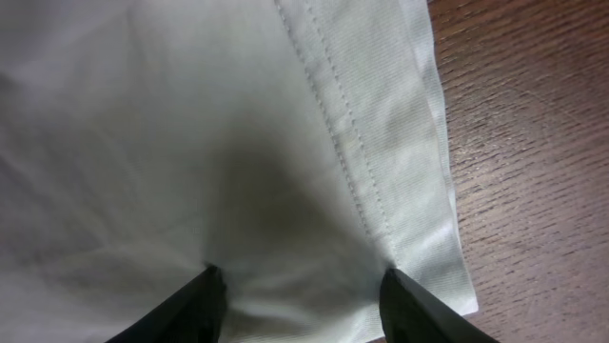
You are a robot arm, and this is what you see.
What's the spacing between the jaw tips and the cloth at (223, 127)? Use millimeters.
Approximately 52 millimeters.
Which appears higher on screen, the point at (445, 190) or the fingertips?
The point at (445, 190).
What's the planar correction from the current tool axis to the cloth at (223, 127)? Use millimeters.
21 millimeters to the left; 48 millimeters up.
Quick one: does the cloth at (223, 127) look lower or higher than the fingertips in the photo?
Higher.
